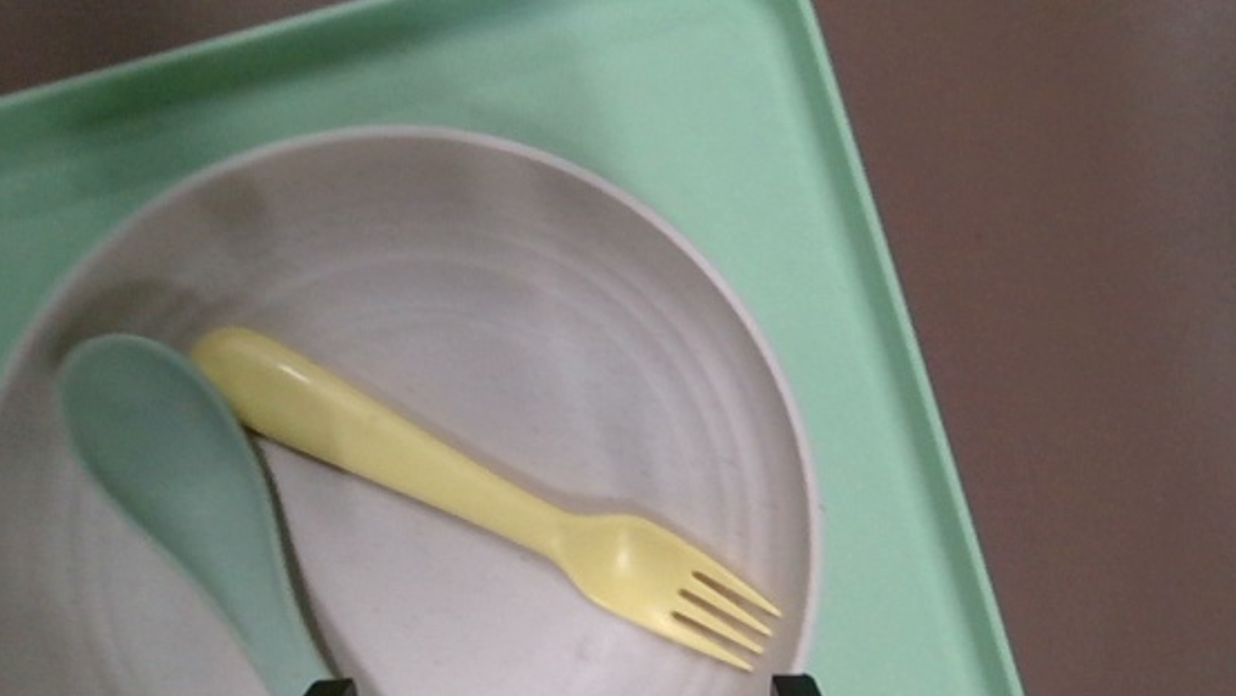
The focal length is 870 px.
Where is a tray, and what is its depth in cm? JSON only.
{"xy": [648, 52], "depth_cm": 23.6}
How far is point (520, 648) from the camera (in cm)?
22.3
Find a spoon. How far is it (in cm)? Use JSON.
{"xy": [157, 433], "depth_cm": 19.9}
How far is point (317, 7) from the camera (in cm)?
22.8
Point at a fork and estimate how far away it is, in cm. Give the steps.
Position in the image: (636, 567)
Opposite edges: (195, 348), (768, 635)
Size in the image = √((768 - 195)² + (635 - 348)²) = 641 px
Actual size ≈ 15.7 cm
Distance from the camera = focal length × actual size / size in the image = 870 × 15.7 / 641 = 21.3 cm
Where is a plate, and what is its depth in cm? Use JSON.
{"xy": [474, 277], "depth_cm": 22.1}
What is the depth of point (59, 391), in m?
0.198
